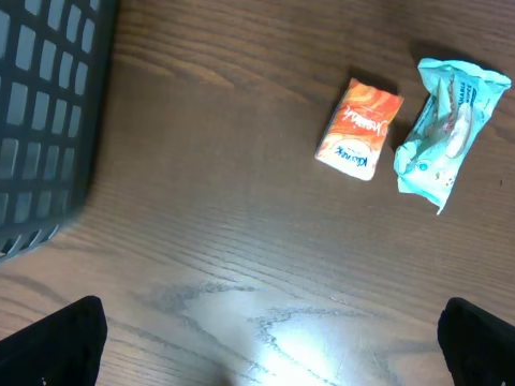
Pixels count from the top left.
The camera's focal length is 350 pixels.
Prompt: If a sheet slid horizontally across the camera's lens and covered the orange packet at x=350, y=148 before the teal packet at x=467, y=87, which side did it come in from, left or right?
Response: left

Prompt: To find the orange packet at x=350, y=148 in the image after spotting the teal packet at x=467, y=87, should I look left or right?
Response: left

